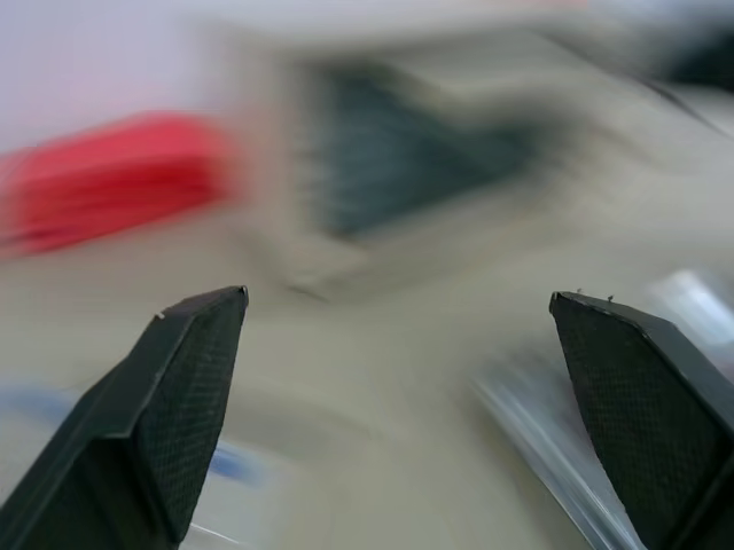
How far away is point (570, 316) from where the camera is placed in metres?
0.094

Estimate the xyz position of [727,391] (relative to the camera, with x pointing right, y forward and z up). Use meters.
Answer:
(0.049, 0.061, -0.016)

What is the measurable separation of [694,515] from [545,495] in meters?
0.189

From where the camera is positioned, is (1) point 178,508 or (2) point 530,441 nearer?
(1) point 178,508

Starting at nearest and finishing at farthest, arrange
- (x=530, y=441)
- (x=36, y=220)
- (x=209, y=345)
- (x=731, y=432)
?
1. (x=731, y=432)
2. (x=209, y=345)
3. (x=530, y=441)
4. (x=36, y=220)

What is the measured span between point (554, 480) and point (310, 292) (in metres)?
0.207

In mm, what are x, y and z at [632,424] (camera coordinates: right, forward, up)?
(43, 72, -24)

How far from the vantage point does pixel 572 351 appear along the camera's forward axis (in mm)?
93

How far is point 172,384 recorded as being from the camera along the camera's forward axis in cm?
6.5

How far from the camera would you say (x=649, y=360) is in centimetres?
6.8

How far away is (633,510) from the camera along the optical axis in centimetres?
7.1

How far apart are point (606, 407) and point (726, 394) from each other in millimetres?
22

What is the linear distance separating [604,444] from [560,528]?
166 millimetres

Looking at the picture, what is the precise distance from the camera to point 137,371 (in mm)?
63

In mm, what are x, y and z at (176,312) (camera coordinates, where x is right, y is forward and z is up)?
(-32, 76, -6)

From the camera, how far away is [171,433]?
6.4cm

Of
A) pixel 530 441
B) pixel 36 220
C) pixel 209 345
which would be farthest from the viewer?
pixel 36 220

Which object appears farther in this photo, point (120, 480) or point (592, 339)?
point (592, 339)

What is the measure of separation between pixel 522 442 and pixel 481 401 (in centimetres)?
3.4

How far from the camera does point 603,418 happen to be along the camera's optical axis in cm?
8.1

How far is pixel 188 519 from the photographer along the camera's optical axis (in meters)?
0.072

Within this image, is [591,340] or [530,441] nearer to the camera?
[591,340]
